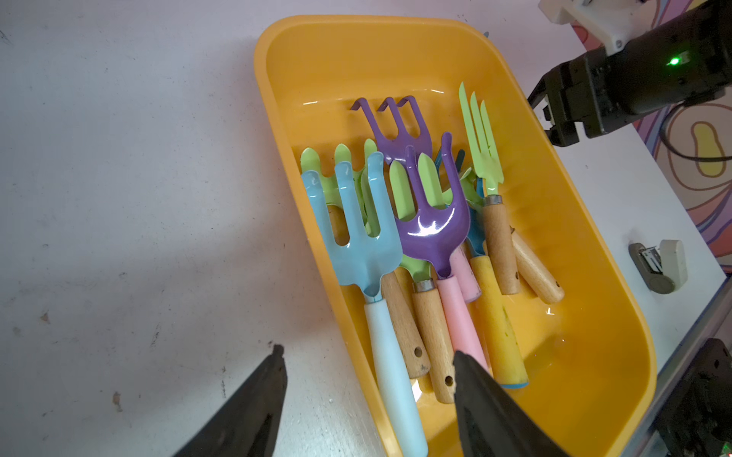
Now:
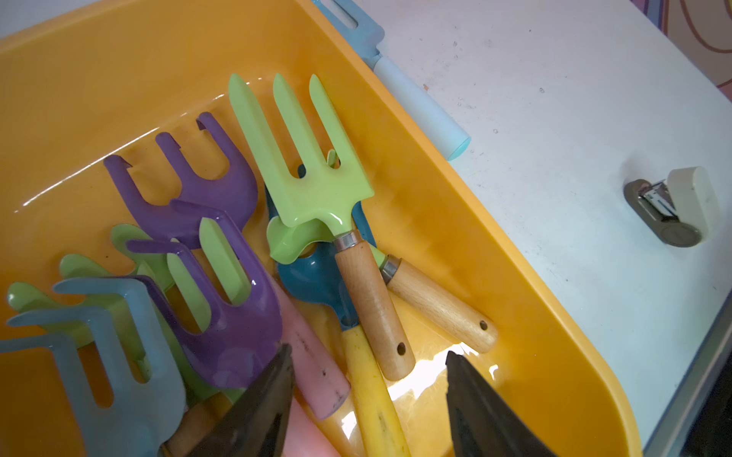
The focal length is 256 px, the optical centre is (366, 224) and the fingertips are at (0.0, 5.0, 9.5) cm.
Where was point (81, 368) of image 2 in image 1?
[328, 217]
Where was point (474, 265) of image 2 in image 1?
[562, 242]
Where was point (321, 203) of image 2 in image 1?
[488, 171]
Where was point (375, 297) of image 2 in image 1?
[509, 237]
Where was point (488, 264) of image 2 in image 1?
[574, 242]
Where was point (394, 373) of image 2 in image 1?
[510, 288]
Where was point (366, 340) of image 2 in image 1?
[492, 265]
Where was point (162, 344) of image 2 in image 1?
[390, 216]
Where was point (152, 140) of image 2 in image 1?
[383, 99]
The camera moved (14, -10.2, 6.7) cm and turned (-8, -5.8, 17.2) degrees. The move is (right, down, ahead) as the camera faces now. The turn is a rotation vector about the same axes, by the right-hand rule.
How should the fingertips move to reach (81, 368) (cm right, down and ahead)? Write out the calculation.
Match in image 1: (328, 217)
Lens distortion: small
Corrected for the turn = (328, 217) rotated by (8, 5.8, -17.2) degrees = (348, 189)
Shift in x = 348 − 81 = 267 px
Pixels from centre = 348 − 366 = -18 px
Depth = (focal length × move right − pixels from centre × move ahead) / shift = (256 × 14 − (-18) × 6.7) / 267 = (3584 − (-120.6)) / 267 = 3704.6 / 267 = 13.9 cm
Right of the camera ≈ -15.6 cm
Down from the camera ≈ 7.4 cm
Offset = (right, down, depth) − fingertips = (-15.6, 7.4, 13.9) − (0.0, 5.0, 9.5) = (-15.6, 2.4, 4.4) cm
Would the fingertips close on that exact spot? no
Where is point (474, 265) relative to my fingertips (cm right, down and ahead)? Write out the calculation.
Match in image 1: (562, 242)
Lens distortion: small
Corrected for the turn = (562, 242) rotated by (8, 5.8, -17.2) degrees = (601, 137)
Shift in y = 137 − 265 = -128 px
Pixels from centre = 137 − 224 = -87 px
Depth = (focal length × move down − pixels from centre × move ahead) / shift = (256 × (-10.2) − (-87) × 6.7) / (-128) = (-2611.2 − (-582.9)) / (-128) = -2028.3 / (-128) = 15.8 cm
Right of the camera = (x − centre x) × depth / focal length = (474 − 366) × 15.8 / 256 = 6.7 cm
Down from the camera = (y − centre y) × depth / focal length = (265 − 224) × 15.8 / 256 = 2.5 cm
Offset = (right, down, depth) − fingertips = (6.7, 2.5, 15.8) − (0.0, 5.0, 9.5) = (6.7, -2.5, 6.3) cm
Would the fingertips close on that exact spot? no
